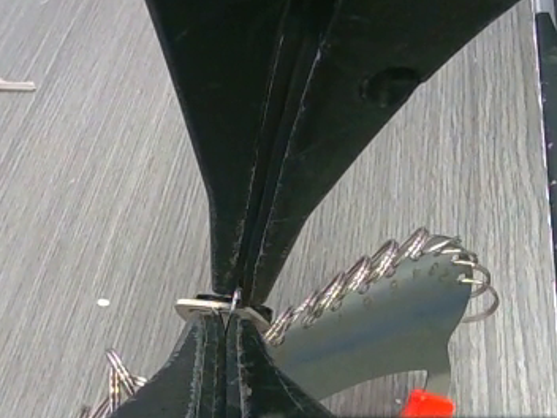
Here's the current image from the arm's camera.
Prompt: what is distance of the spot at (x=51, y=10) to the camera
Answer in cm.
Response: It's roughly 43.0 centimetres from the lens.

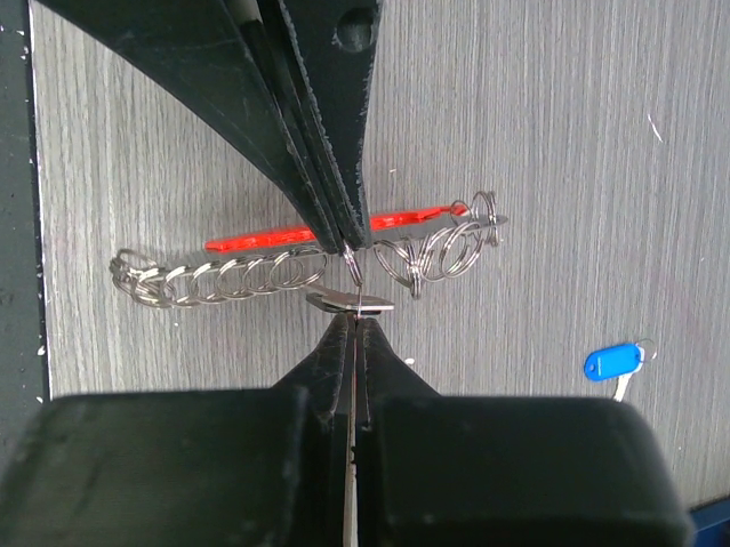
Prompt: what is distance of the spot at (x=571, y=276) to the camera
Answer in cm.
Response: It's roughly 30.4 centimetres from the lens.

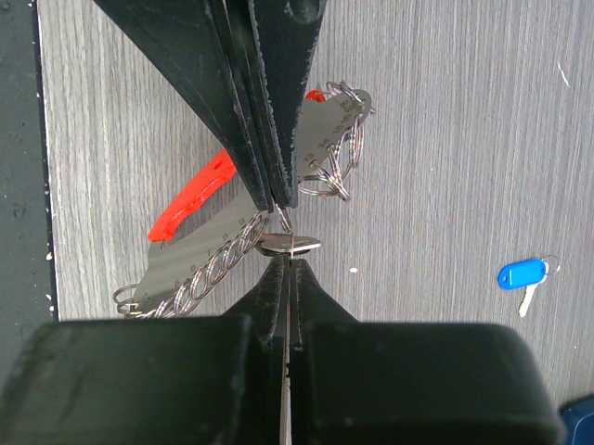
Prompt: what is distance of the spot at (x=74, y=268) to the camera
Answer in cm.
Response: It's roughly 20.9 centimetres from the lens.

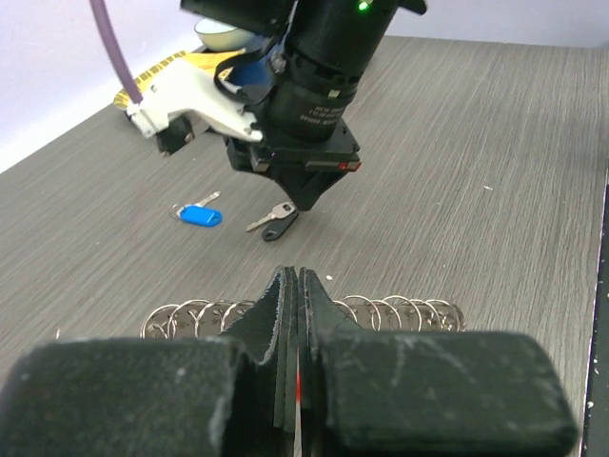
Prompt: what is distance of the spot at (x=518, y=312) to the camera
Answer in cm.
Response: It's roughly 27.3 centimetres from the lens.

